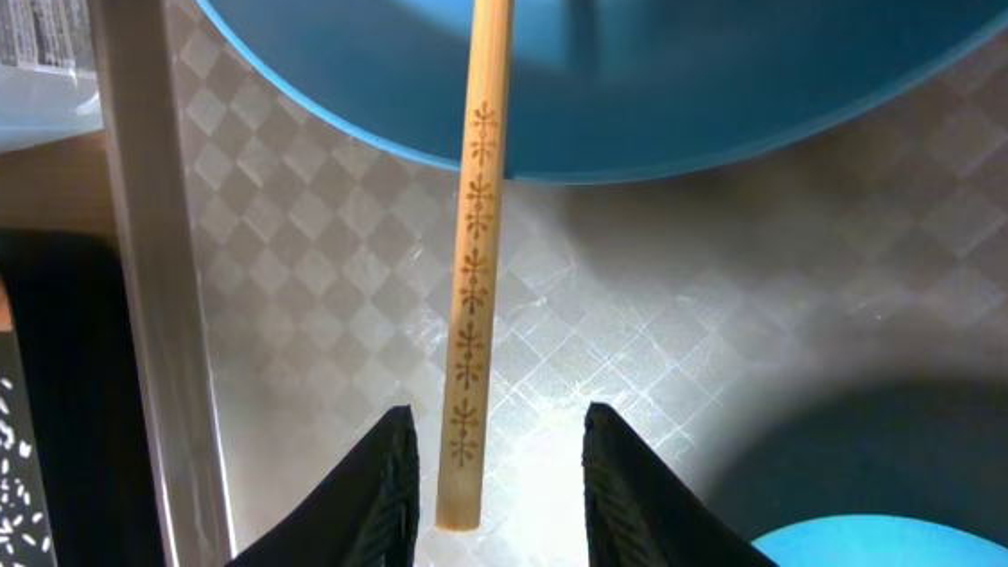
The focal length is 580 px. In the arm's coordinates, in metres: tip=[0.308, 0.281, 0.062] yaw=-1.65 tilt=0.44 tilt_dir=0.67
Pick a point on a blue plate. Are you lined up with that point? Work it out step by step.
Blue plate: pixel (718, 34)
Spot straight below the gripper: (490, 450)
Gap right in the picture ≈ 0.035 m
Gap up in the picture ≈ 0.077 m
Picture right, in the arm's axes = (cos(yaw), sin(yaw)) = (cos(-1.65), sin(-1.65)) = (-0.079, -0.997)
Picture up, in the arm's axes = (-sin(yaw), cos(yaw)) = (0.997, -0.079)
Move = gap right × picture right + gap up × picture up = 0.035 × (-0.079, -0.997) + 0.077 × (0.997, -0.079) = (0.074, -0.041) m
Target = tip + move = (0.308, 0.281) + (0.074, -0.041) = (0.382, 0.240) m
Length of the move = √(0.074² + (-0.041)²) = 0.085 m
Lined up (within 0.02 m)? 0.085 ≥ 0.02, so no
